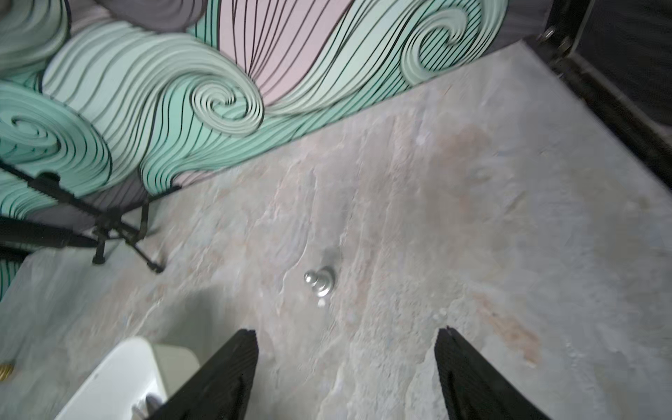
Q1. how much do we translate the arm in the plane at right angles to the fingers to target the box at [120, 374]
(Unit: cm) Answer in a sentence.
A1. To center the box at [120, 374] on the tool axis, the gripper moves 26.4 cm left and 20.2 cm down.

